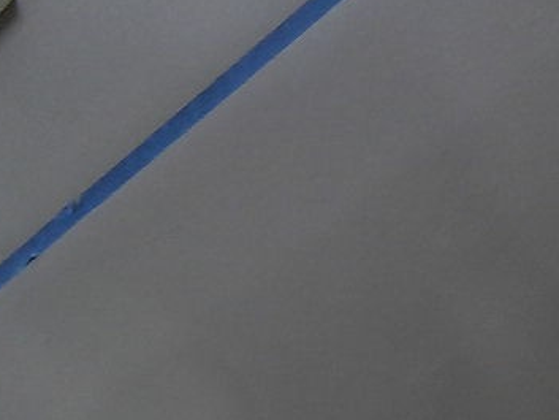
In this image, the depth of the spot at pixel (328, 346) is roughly 33 cm.
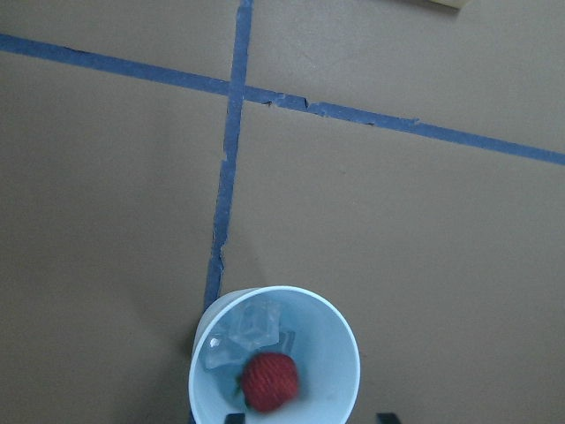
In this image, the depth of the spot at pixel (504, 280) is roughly 31 cm.
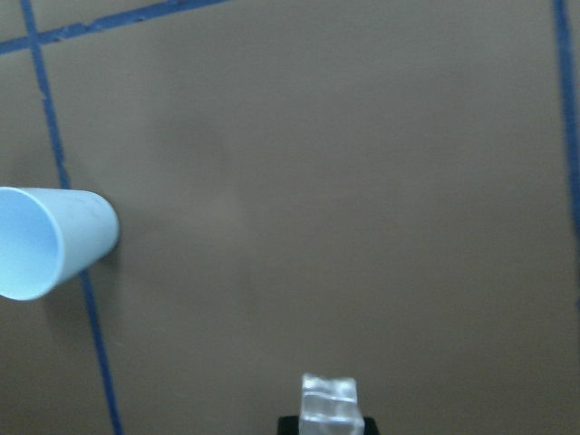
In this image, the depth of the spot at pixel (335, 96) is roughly 30 cm.
